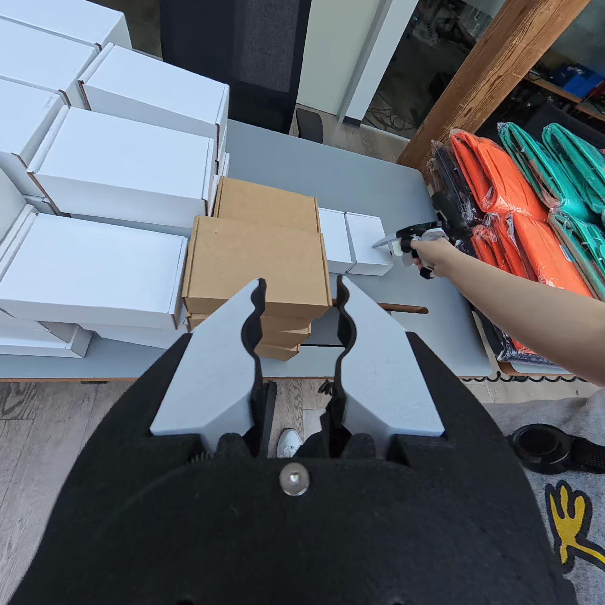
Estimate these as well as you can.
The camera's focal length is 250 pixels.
Q: What depth does the camera see point column 512, row 591 at (centimetres)?
A: Roughly 3.8 cm.
Q: Check which of point column 258, row 132 and point column 64, row 9 is farther from the camera.
A: Point column 258, row 132, I'd say.
Q: Quick sanity check: point column 7, row 350 more than 20 cm out from the camera? Reply YES or NO.
A: YES
Q: How far apart, point to point, are point column 8, row 52 and point column 512, row 591 (centimetres)?
A: Best guess: 54.4 cm.
Q: What's the depth to point column 539, row 452 (centimetres)?
A: It's 21.6 cm away.
Q: how far away is point column 212, row 120 from the camera in this shot
I need it in centimetres.
A: The camera is 33.7 cm from point column 212, row 120.
